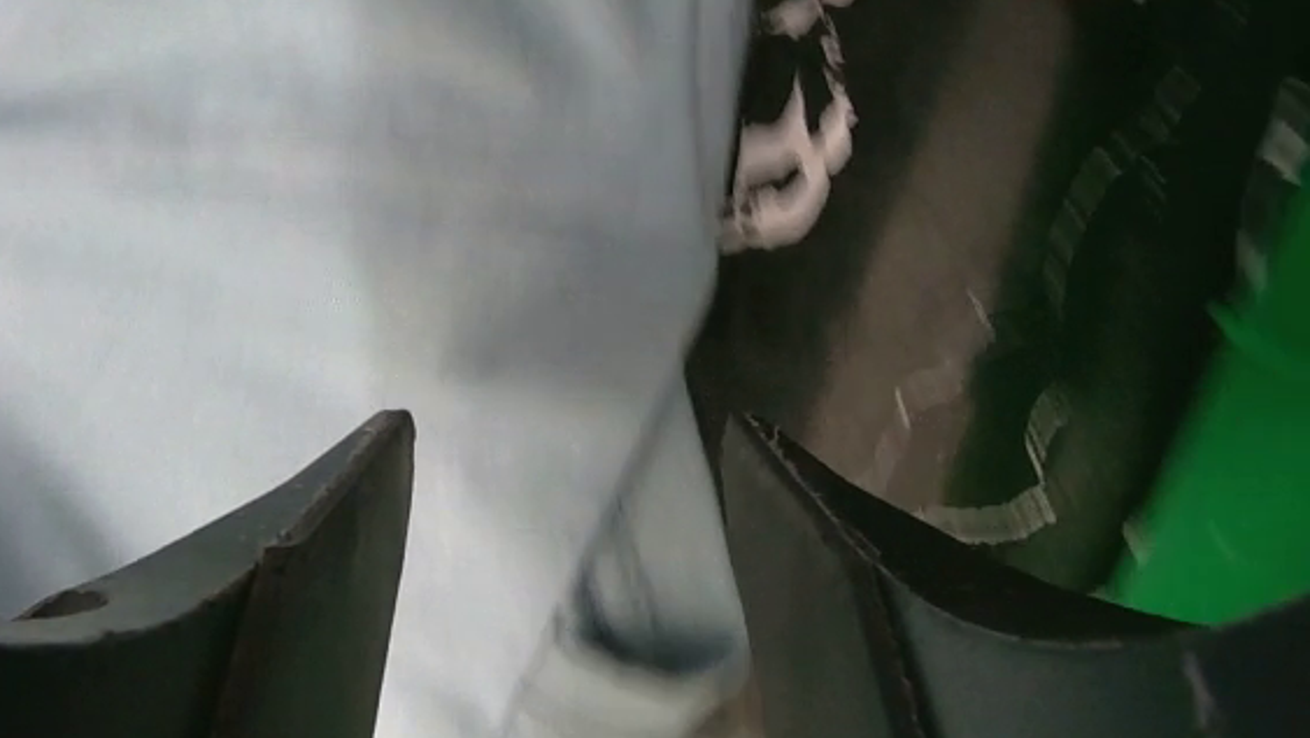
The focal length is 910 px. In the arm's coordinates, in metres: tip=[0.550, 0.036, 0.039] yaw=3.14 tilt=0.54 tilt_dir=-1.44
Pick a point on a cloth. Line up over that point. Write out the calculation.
Cloth: pixel (278, 89)
Spot straight below the gripper: (576, 373)
Gap right in the image ≈ -0.051 m
Gap up in the image ≈ 0.053 m
Image right, in the arm's axes = (cos(yaw), sin(yaw)) = (cos(3.14), sin(3.14)) = (-1.000, 0.002)
Image up, in the arm's axes = (-sin(yaw), cos(yaw)) = (-0.002, -1.000)
Move = gap right × image right + gap up × image up = -0.051 × (-1.000, 0.002) + 0.053 × (-0.002, -1.000) = (0.051, -0.053) m
New position = tip + move = (0.550, 0.036) + (0.051, -0.053) = (0.601, -0.017) m
Length of the move = √(0.051² + (-0.053)²) = 0.074 m
Already lined up (within 0.02 m)? 0.074 ≥ 0.02, so no
